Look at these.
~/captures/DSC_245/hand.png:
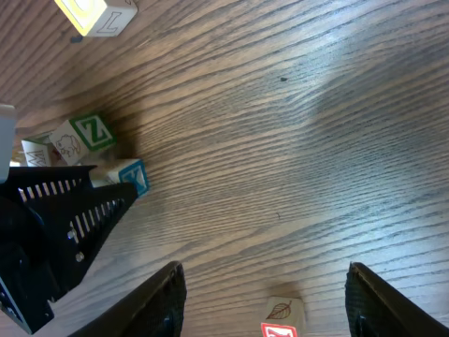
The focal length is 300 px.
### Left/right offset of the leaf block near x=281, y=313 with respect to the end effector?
0.6 inches right

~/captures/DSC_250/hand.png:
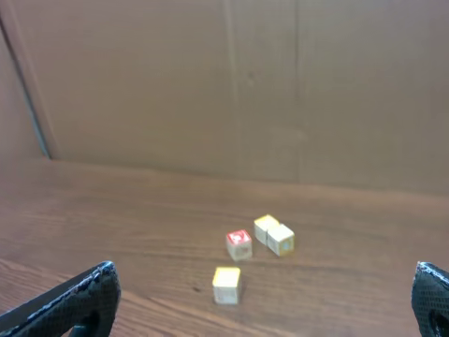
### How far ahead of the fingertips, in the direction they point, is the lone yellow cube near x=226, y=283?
Approximately 8.1 inches

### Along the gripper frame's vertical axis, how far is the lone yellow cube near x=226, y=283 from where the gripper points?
8.3 inches down

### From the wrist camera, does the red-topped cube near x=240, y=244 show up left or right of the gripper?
Left

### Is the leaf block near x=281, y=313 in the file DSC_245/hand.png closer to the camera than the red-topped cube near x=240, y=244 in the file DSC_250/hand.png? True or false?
True

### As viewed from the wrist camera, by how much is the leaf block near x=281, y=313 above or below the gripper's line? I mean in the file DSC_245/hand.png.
5.8 inches down

